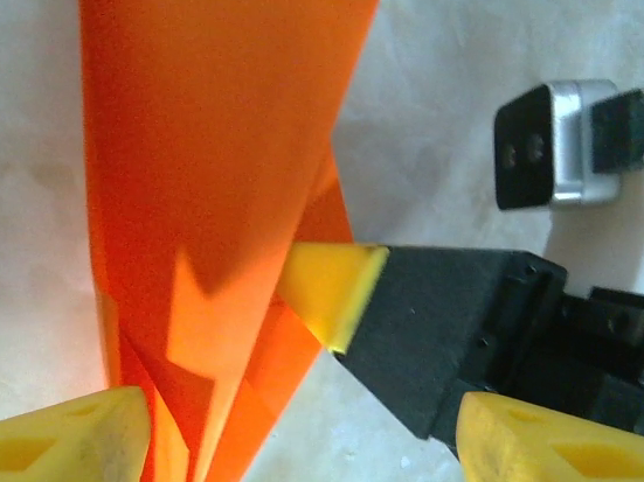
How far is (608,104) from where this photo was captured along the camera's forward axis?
143mm

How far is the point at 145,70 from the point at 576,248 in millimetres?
145

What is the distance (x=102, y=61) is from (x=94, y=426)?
0.092 meters

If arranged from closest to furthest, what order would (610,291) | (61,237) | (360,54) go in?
1. (61,237)
2. (610,291)
3. (360,54)

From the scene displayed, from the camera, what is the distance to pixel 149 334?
0.433 ft

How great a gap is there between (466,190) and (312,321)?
14.3 centimetres

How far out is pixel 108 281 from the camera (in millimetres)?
126

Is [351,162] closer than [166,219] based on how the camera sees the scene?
No

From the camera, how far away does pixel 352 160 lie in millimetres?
185

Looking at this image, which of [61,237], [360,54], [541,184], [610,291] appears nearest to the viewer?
[61,237]

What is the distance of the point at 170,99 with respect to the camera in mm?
128

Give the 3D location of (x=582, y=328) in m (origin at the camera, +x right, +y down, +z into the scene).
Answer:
(0.073, 0.025, 0.132)

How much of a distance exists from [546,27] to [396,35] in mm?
144

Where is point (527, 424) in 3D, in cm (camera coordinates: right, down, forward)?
(3.4, 3.0, 7.6)

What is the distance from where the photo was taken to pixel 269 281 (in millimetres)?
153

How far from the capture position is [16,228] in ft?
0.357

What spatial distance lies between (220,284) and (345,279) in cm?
3.9

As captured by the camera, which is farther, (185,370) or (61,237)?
(185,370)

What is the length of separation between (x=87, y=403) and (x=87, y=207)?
0.059 meters

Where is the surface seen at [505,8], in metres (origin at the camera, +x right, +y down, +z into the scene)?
(0.097, -0.123, 0.247)

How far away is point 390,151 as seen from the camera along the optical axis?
20.0cm

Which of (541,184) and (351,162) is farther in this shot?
(351,162)

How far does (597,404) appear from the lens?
110 mm
